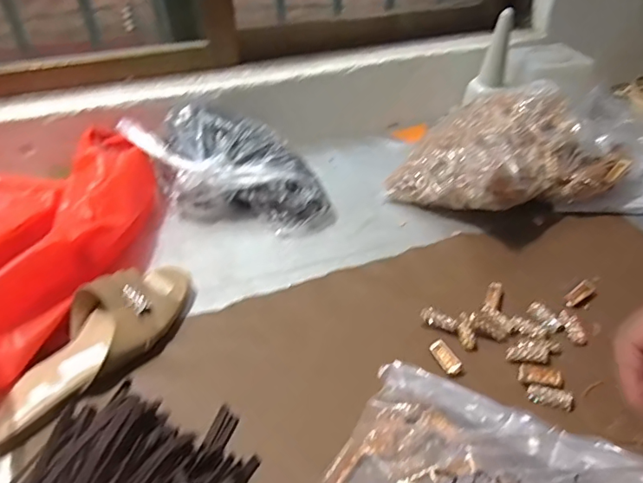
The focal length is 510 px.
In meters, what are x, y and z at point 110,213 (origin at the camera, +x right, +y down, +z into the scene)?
(-0.240, -0.032, 0.584)

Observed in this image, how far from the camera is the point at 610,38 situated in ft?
3.769

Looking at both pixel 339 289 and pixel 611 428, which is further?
pixel 339 289

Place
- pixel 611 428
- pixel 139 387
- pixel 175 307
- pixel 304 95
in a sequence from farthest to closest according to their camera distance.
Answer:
1. pixel 304 95
2. pixel 175 307
3. pixel 139 387
4. pixel 611 428

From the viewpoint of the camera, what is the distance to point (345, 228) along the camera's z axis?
67.0 cm

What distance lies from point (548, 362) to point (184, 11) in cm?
67.7

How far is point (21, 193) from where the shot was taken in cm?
63.0

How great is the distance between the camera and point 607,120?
0.849 metres

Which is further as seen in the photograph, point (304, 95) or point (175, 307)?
point (304, 95)

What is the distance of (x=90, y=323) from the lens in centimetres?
52.5

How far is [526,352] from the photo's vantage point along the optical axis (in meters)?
0.483

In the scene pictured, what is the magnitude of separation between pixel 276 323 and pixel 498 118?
0.398 meters

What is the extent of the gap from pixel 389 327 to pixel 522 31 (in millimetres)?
678

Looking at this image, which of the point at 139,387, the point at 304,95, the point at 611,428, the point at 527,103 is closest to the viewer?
the point at 611,428

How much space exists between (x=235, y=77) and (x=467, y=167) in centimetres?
39.9

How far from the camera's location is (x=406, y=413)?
1.410ft

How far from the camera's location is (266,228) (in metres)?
0.663

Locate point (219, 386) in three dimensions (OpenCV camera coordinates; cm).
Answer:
(-9.6, 13.8, 48.6)

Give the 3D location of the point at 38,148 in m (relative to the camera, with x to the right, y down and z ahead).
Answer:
(-0.400, -0.132, 0.728)

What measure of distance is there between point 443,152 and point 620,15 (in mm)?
752

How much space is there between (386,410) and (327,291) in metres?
0.176

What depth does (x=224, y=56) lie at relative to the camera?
78.3cm

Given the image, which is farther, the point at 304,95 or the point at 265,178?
the point at 304,95
